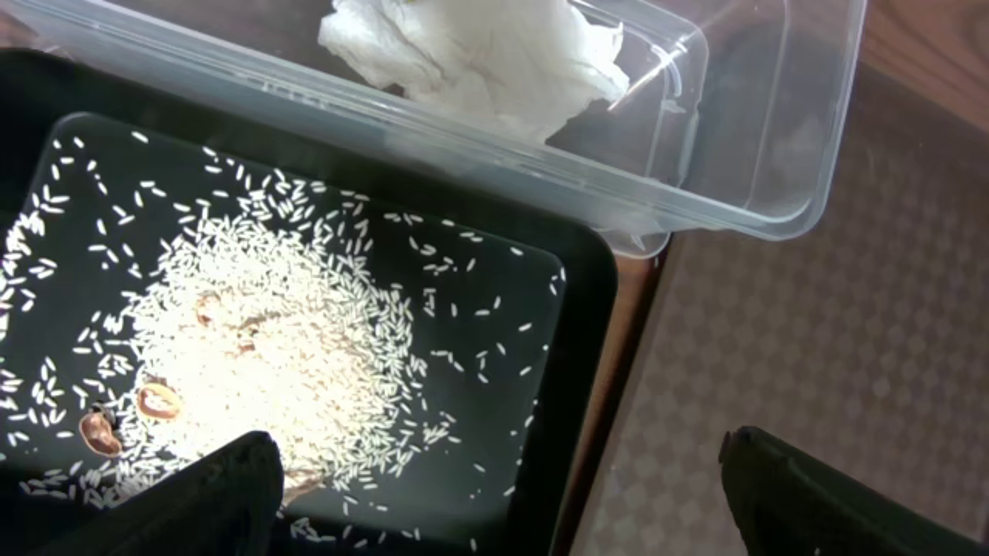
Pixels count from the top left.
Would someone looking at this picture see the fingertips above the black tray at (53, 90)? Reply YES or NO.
NO.
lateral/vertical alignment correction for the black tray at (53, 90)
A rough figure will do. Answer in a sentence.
Translate 7 in left and 2 in up.
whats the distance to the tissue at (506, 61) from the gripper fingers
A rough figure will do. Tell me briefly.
About 8 in from the tissue at (506, 61).
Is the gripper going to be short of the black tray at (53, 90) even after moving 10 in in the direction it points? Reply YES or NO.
NO
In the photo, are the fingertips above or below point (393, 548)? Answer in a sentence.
The fingertips appear above point (393, 548) in the photo.
